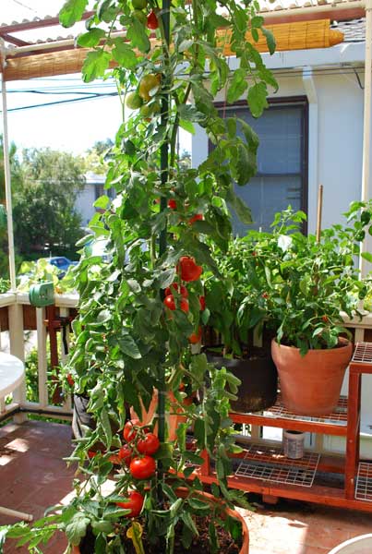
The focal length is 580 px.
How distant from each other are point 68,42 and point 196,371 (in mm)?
2315

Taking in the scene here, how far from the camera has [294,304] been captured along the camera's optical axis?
226 centimetres

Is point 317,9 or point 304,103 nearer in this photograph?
point 317,9

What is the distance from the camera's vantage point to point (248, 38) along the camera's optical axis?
246 cm

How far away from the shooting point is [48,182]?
15250 mm

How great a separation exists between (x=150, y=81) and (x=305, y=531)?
6.06ft

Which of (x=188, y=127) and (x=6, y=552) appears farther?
(x=6, y=552)

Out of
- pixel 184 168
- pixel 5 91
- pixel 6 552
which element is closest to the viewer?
pixel 184 168

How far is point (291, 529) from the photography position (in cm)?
229

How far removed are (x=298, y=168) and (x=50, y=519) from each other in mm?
4141

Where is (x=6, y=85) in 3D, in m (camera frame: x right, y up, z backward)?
(-0.99, 1.06, -3.24)

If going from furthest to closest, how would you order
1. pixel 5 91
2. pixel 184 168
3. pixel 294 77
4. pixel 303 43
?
pixel 294 77 → pixel 5 91 → pixel 303 43 → pixel 184 168

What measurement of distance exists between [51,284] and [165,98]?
209cm

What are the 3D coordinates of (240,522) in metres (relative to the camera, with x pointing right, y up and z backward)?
(0.13, -0.57, -1.35)

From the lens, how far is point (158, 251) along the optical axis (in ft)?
4.36

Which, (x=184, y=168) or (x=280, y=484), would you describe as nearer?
(x=184, y=168)

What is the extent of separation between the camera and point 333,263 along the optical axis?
2295mm

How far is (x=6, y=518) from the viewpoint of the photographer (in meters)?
2.34

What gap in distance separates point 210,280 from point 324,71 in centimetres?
302

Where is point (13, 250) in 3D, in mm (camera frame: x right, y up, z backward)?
(-971, 148, -3283)

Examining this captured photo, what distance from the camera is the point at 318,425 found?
89.0 inches

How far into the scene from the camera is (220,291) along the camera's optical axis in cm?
226

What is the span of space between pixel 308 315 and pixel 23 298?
5.72 ft
